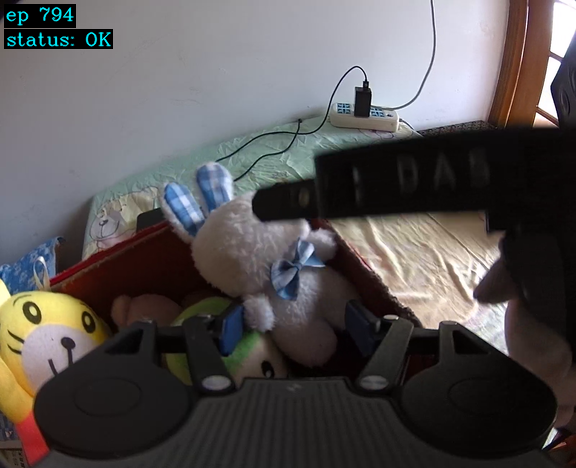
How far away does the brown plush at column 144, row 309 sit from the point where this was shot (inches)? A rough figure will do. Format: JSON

{"answer_in": 7}

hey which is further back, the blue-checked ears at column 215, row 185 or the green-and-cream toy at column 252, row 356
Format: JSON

{"answer": "blue-checked ears"}

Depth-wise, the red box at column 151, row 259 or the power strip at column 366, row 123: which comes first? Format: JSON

{"answer": "red box"}

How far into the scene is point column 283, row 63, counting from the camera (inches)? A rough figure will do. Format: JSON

{"answer_in": 20}

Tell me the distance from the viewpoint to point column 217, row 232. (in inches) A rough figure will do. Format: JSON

{"answer_in": 7}

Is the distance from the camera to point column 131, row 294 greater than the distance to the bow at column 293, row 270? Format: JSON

{"answer": true}

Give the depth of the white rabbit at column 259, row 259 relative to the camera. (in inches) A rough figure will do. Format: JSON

{"answer_in": 6}

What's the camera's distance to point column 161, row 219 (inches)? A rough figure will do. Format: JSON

{"answer_in": 15}

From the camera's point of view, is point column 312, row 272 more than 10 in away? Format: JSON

{"answer": false}

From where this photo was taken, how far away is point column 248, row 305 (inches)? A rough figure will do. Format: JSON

{"answer_in": 6}

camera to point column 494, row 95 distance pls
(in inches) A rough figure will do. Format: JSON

{"answer_in": 38}

